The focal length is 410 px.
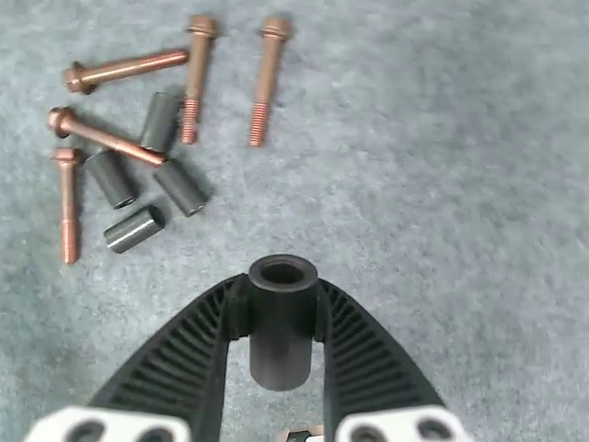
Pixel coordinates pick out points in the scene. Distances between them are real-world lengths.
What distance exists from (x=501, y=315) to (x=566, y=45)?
6.68 inches

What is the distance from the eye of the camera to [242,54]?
0.26 metres

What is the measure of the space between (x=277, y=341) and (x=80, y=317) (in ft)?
0.72

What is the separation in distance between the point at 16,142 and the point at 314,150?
19.8 centimetres

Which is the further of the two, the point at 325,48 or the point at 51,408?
the point at 51,408

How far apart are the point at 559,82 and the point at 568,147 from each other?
4.0 cm

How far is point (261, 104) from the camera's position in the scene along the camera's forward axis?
25.5 cm

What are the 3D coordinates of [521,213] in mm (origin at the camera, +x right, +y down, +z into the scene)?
(136, -5, 260)

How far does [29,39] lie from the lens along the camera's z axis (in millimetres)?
269

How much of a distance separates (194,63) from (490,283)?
0.23 m

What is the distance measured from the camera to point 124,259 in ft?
0.92

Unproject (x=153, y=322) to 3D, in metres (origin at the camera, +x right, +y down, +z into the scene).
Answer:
(-0.102, 0.069, 0.282)

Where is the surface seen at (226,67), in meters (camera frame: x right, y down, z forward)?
(-0.048, -0.097, 0.263)

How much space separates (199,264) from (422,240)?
14.7cm

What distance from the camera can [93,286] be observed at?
0.926 feet

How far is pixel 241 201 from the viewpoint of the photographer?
0.27 m

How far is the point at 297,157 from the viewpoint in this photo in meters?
0.27

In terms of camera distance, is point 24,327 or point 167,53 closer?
point 167,53

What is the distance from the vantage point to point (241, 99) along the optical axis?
264 mm

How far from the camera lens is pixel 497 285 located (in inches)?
10.46

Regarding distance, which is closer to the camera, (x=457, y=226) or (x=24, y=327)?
(x=457, y=226)
